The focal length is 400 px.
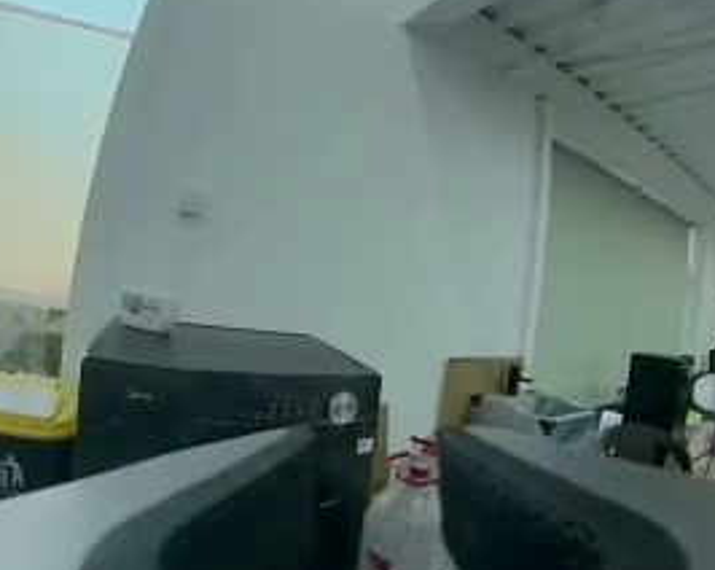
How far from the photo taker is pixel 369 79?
5.921 feet

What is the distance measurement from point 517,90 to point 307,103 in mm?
1499

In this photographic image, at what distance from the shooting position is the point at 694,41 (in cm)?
167.1

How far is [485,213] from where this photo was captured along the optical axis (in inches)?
87.71

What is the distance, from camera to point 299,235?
1.719 meters

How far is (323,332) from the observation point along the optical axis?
181.1cm

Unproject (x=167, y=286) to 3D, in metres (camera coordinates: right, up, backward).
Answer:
(-0.724, -0.017, -1.489)

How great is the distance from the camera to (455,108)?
6.791 ft

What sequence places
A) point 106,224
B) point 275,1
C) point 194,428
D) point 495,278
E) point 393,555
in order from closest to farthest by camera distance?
point 194,428 < point 393,555 < point 106,224 < point 275,1 < point 495,278

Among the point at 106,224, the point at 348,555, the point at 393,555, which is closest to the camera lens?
the point at 348,555

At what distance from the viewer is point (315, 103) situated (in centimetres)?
169.2

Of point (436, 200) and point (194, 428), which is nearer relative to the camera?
point (194, 428)

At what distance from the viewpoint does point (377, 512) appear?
1.195 m

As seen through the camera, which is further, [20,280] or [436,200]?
[436,200]

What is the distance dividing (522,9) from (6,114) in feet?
8.889

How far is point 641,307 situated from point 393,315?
308.2 cm

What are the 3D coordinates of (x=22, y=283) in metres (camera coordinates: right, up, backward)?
(-1.457, -0.036, -1.508)

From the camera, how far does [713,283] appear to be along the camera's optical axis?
4145mm

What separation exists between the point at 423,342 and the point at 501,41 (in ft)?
6.062

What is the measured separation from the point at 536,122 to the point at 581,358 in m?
1.940

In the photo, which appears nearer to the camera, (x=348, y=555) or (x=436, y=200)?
(x=348, y=555)

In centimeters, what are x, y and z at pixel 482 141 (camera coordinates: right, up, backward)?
(72.9, 83.0, -218.5)

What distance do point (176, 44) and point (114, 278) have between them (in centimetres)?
95.3
